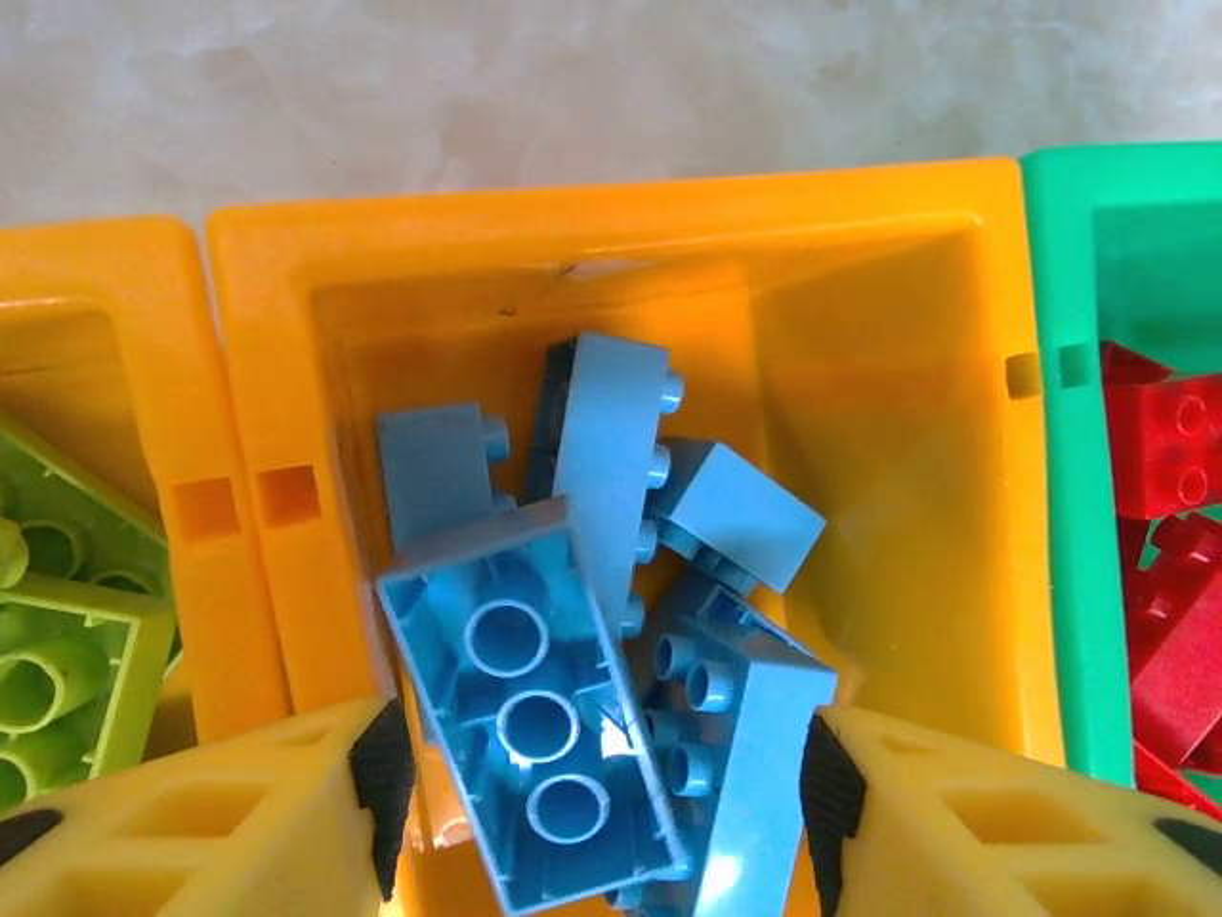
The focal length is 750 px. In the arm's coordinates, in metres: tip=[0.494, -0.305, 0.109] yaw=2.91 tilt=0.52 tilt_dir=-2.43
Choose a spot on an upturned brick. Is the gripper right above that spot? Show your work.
Upturned brick: pixel (526, 734)
Where the gripper would land: (553, 676)
Gap right in the image ≈ -0.004 m
Gap up in the image ≈ -0.009 m
Image right, in the arm's axes = (cos(yaw), sin(yaw)) = (cos(2.91), sin(2.91)) = (-0.973, 0.230)
Image up, in the arm's axes = (-sin(yaw), cos(yaw)) = (-0.230, -0.973)
Move = gap right × image right + gap up × image up = -0.004 × (-0.973, 0.230) + (-0.009) × (-0.230, -0.973) = (0.006, 0.008) m
Goal = tip + move = (0.494, -0.305) + (0.006, 0.008) = (0.500, -0.297) m
Length of the move = √(0.006² + 0.008²) = 0.010 m
Lined up (within 0.02 m)? 0.010 < 0.02, so yes
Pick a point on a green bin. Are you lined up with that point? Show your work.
Green bin: pixel (1060, 383)
Where the gripper would land: (553, 676)
Gap right in the image ≈ 0.079 m
Gap up in the image ≈ 0.047 m
Image right, in the arm's axes = (cos(yaw), sin(yaw)) = (cos(2.91), sin(2.91)) = (-0.973, 0.230)
Image up, in the arm's axes = (-sin(yaw), cos(yaw)) = (-0.230, -0.973)
Move = gap right × image right + gap up × image up = 0.079 × (-0.973, 0.230) + 0.047 × (-0.230, -0.973) = (-0.088, -0.028) m
Goal = tip + move = (0.494, -0.305) + (-0.088, -0.028) = (0.406, -0.333) m
Length of the move = √((-0.088)² + (-0.028)²) = 0.092 m
Lined up (within 0.02 m)? 0.092 ≥ 0.02, so no
